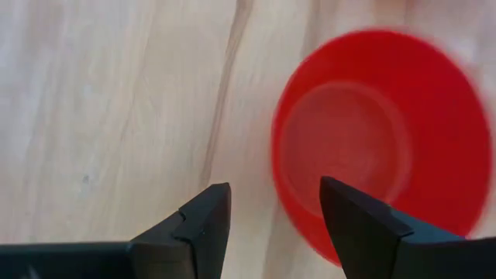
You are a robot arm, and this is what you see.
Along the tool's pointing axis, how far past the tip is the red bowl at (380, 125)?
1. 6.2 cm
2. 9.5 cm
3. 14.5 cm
1. 6.2 cm
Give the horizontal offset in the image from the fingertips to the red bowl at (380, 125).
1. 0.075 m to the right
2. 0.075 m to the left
1. 0.075 m to the right
